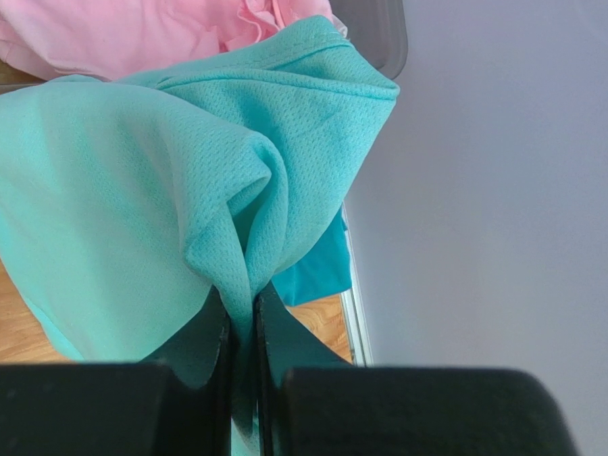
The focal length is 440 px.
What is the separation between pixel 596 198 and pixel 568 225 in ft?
0.095

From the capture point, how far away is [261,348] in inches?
3.29

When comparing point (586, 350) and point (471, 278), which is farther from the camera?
point (471, 278)

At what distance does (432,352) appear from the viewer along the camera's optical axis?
0.501 m

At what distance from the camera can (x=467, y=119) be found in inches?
16.61

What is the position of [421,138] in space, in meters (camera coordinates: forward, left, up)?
(0.460, -0.118, 0.091)

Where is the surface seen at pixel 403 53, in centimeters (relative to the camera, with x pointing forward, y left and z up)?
(44.8, -9.8, 17.4)

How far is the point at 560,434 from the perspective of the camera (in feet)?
0.108

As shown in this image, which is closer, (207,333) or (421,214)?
(207,333)

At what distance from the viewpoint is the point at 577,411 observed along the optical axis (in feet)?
1.326

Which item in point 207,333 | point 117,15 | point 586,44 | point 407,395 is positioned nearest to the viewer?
point 407,395

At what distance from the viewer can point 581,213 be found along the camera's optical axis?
37.1 centimetres

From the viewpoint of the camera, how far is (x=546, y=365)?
1.361ft

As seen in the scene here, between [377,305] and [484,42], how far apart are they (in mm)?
302

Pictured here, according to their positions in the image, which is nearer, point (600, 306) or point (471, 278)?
point (600, 306)

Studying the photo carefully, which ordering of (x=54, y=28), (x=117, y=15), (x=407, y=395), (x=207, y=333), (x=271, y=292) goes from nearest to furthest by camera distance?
(x=407, y=395) → (x=207, y=333) → (x=271, y=292) → (x=54, y=28) → (x=117, y=15)

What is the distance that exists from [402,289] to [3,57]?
445 millimetres

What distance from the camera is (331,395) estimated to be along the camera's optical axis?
0.032 metres

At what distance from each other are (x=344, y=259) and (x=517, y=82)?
206mm

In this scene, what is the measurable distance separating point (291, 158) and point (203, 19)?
0.308 m

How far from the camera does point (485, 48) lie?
1.305ft

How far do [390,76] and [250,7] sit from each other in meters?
0.153

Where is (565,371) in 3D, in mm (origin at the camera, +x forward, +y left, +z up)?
(405, -223, -124)
